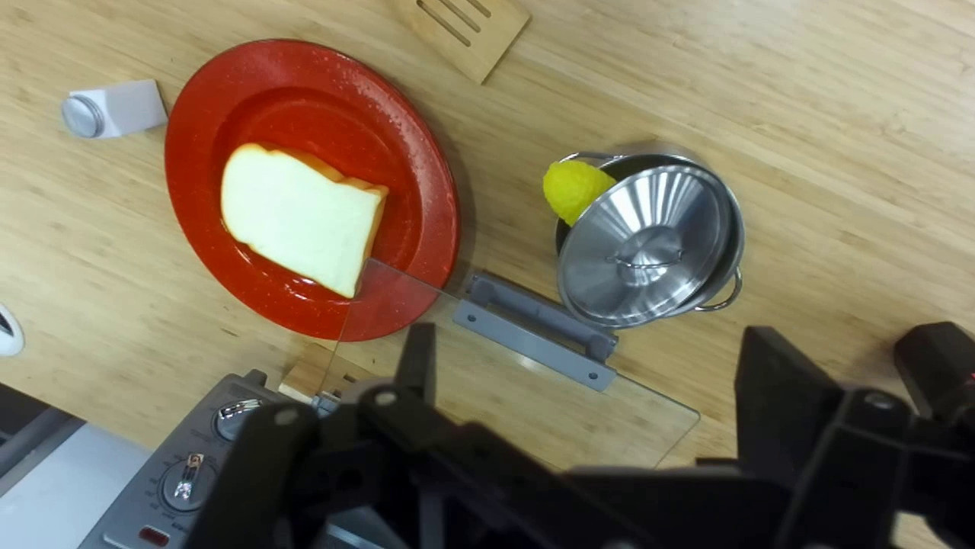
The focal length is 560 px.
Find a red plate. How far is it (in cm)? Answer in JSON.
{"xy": [427, 191], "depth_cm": 43.7}
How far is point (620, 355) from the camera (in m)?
0.492
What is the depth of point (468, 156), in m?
0.435
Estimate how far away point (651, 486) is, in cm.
9.3
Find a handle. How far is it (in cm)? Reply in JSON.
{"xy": [533, 345], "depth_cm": 43.1}
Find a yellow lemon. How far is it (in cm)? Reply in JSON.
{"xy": [576, 190], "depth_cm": 32.8}
